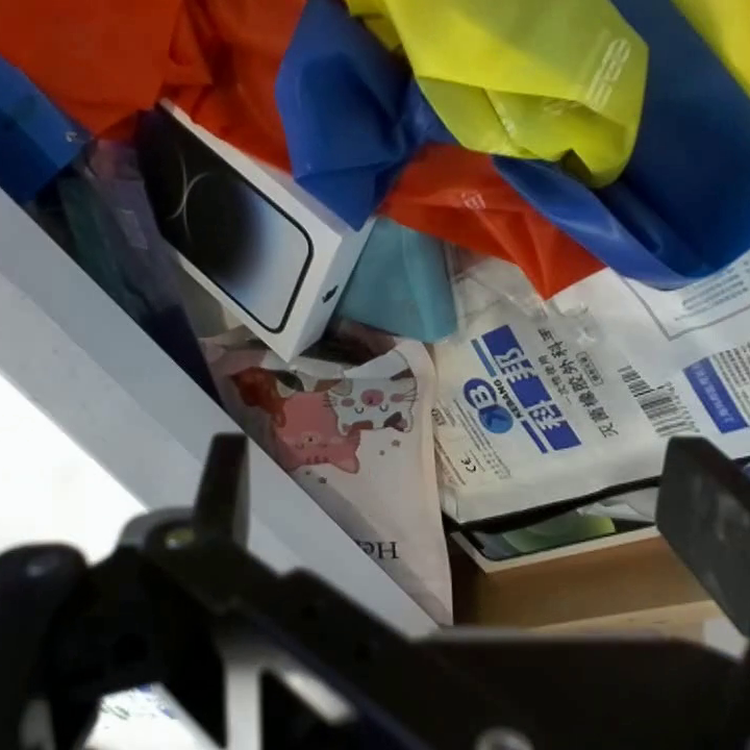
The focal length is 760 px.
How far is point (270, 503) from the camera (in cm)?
44.5
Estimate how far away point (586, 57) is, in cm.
27.1
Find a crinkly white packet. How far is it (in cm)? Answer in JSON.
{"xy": [625, 406], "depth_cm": 38.7}
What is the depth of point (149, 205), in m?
0.42
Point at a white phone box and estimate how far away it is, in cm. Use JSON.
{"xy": [250, 229], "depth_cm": 39.0}
